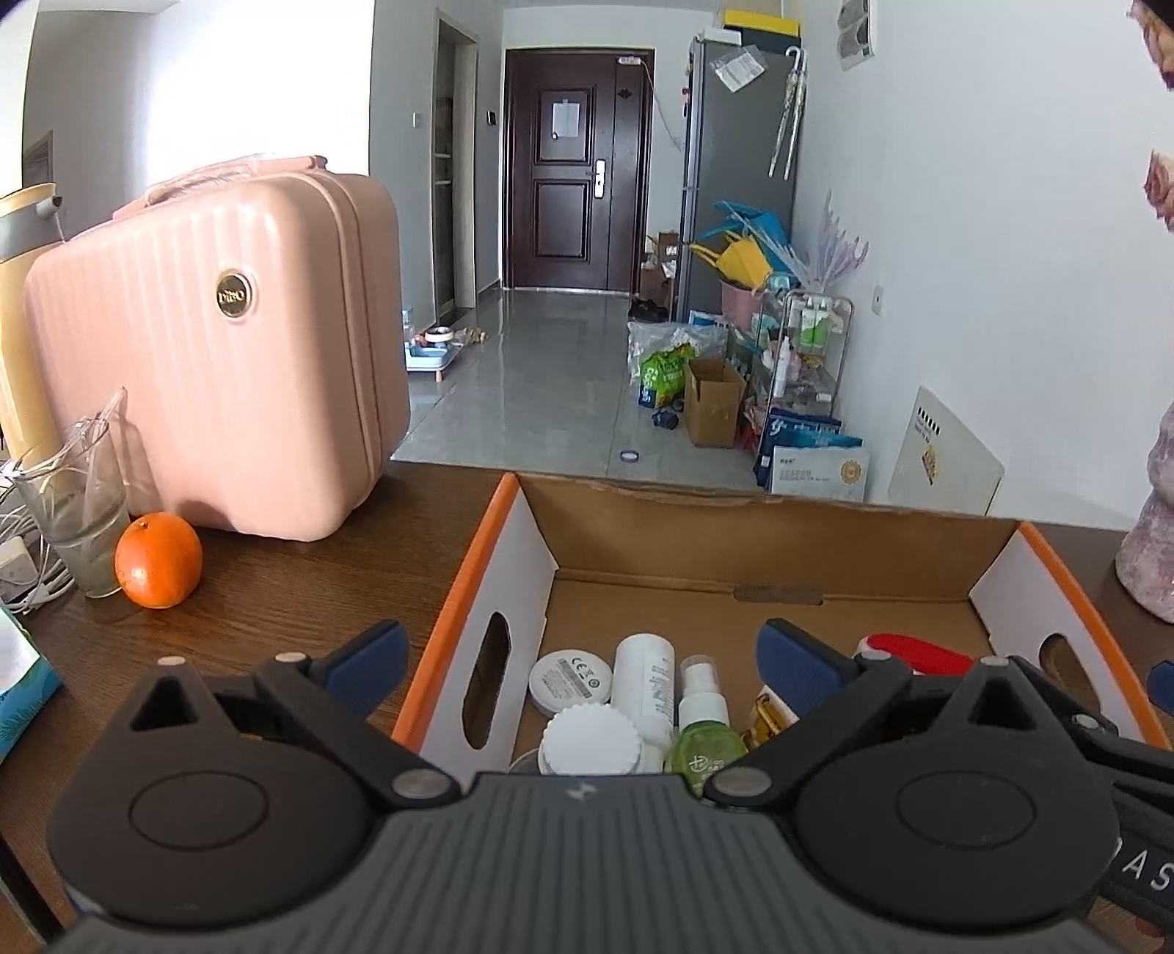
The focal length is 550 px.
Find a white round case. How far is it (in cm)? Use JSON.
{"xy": [570, 679], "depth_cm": 25.1}
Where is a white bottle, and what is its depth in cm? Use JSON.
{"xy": [646, 687], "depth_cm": 22.8}
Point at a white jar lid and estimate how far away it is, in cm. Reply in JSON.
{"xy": [591, 742], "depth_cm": 18.7}
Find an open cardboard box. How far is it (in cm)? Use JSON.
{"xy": [770, 536], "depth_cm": 29.9}
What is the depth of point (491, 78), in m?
3.262
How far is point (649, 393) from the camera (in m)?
2.367
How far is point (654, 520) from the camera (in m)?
0.301
